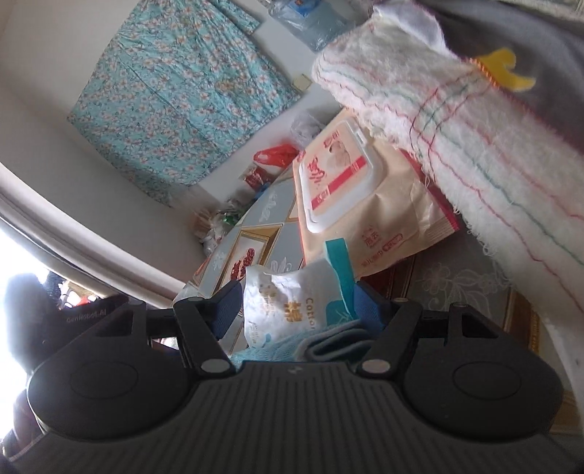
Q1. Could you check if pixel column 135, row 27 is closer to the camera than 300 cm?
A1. Yes

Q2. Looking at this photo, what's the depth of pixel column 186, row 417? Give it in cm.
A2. About 4.0 cm from the camera.

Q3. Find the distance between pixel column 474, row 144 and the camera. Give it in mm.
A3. About 118 mm from the camera.

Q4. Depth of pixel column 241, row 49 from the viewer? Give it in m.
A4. 1.371 m.

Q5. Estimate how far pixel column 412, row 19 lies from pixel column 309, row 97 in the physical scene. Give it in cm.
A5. Around 152.9 cm.

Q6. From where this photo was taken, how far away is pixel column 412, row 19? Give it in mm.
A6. 203 mm or so.

